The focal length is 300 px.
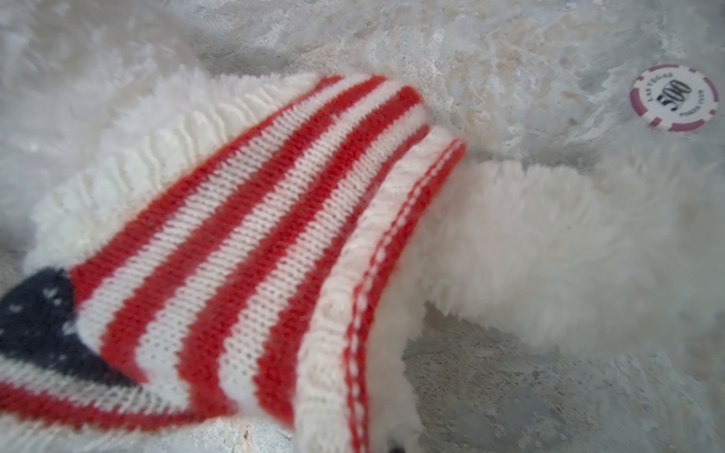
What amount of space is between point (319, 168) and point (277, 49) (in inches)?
6.67

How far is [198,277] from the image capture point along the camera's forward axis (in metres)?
0.078

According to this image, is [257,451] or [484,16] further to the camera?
[484,16]

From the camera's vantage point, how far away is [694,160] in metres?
0.165

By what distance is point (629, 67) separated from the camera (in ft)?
0.614

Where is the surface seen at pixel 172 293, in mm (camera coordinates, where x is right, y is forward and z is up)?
(-51, 77, -17)

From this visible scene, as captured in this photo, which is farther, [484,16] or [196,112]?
[484,16]

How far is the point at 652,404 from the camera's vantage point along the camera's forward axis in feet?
0.433

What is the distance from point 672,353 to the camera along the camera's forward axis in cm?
13.8

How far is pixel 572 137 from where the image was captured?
0.578ft

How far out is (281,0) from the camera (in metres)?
0.236

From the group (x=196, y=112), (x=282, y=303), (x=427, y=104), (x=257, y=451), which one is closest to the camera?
(x=282, y=303)

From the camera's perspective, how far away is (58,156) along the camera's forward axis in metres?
0.102

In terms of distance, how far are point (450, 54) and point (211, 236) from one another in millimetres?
191

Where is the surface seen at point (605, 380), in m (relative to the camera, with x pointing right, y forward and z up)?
(0.111, 0.136, -0.066)

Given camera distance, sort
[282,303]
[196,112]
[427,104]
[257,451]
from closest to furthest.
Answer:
1. [282,303]
2. [196,112]
3. [257,451]
4. [427,104]

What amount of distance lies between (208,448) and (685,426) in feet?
0.715

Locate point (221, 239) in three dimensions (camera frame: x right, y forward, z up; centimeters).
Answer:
(-4.0, 8.3, -0.4)

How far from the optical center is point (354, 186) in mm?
94

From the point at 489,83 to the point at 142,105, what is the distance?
0.186 metres

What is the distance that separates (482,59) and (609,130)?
8.3cm

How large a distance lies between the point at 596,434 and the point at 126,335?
0.603 feet
